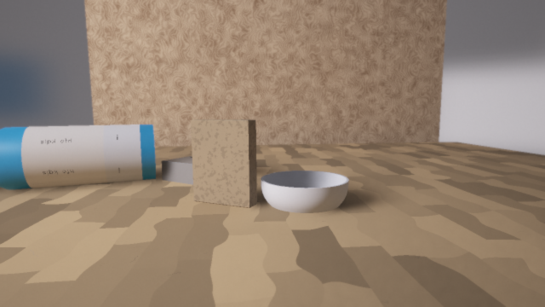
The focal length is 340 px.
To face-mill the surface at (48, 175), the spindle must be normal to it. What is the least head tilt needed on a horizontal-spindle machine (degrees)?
~29 degrees.
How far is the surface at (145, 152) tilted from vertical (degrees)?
~6 degrees.
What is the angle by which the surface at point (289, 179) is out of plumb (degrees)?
~9 degrees.
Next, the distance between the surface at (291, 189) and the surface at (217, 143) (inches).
~3.1 inches.
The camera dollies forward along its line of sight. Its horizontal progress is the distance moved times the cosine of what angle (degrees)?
~7 degrees.
